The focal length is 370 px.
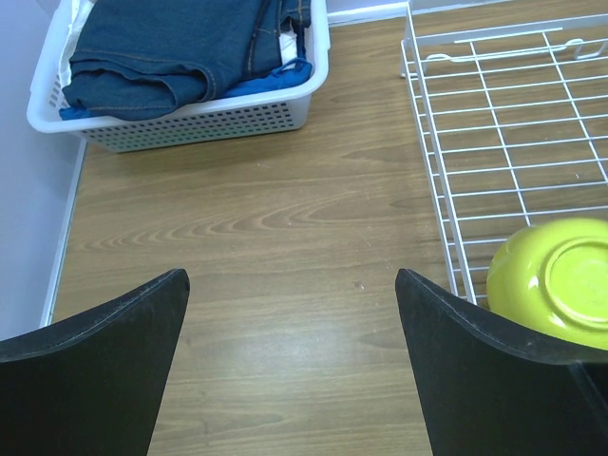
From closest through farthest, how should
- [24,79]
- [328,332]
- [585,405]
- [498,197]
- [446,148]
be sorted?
[585,405]
[328,332]
[498,197]
[446,148]
[24,79]

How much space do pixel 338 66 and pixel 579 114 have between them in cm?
31.0

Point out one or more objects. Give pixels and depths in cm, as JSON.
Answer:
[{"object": "wooden tabletop", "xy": [285, 210], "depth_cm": 44.7}]

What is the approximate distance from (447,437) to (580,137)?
1.552ft

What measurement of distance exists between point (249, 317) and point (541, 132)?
1.337 ft

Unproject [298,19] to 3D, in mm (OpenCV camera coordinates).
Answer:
(-9, -245, 425)

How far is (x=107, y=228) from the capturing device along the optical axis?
1.544ft

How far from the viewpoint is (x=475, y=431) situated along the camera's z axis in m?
0.081

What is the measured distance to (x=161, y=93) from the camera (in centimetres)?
37.4

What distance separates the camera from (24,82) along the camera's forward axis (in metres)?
0.491

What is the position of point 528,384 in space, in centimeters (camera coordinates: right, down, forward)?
(3.7, 2.5, 6.1)

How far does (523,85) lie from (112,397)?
0.549 meters

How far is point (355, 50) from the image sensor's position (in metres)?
0.533

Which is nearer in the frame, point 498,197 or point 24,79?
point 498,197

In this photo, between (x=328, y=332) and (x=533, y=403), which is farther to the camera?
(x=328, y=332)

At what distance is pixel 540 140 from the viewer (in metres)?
0.440

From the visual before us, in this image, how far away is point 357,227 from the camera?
42.6cm

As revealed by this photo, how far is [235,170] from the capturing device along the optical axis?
47.8cm
